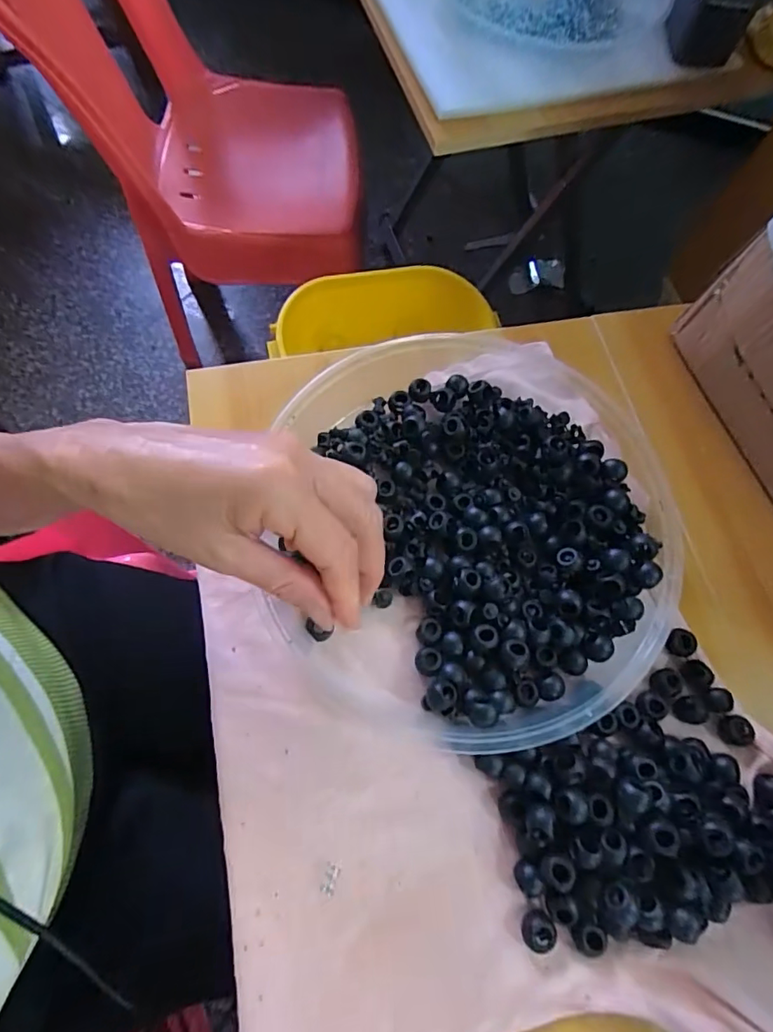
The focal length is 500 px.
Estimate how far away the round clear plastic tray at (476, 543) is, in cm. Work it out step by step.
Opposite edges: (481, 331), (481, 754)
Physical span ≈ 24.8 cm
Span in pixels = 754 - 331 = 423 px
Distance = focal length × physical span / span in pixels = 500 × 24.8 / 423 = 29.3 cm
